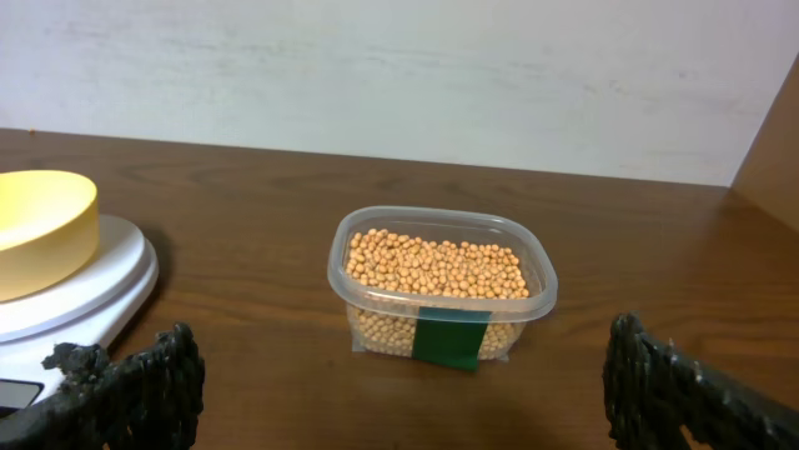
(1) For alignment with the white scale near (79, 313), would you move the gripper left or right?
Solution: Left, as far as I can tell.
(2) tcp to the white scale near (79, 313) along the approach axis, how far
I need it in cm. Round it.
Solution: 14 cm from the fingertips.
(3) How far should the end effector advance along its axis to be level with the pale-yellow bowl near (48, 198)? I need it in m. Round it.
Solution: About 0.22 m along the axis.
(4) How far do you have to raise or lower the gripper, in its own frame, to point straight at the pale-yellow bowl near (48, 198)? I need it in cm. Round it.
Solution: Move 4 cm down.
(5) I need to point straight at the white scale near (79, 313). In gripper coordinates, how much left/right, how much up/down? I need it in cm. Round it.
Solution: Go 21 cm left and 9 cm down.
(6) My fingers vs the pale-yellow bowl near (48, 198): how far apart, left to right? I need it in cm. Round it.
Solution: 28 cm left, approximately.
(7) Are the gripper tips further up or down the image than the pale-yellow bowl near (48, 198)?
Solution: The gripper tips are further down in the image.
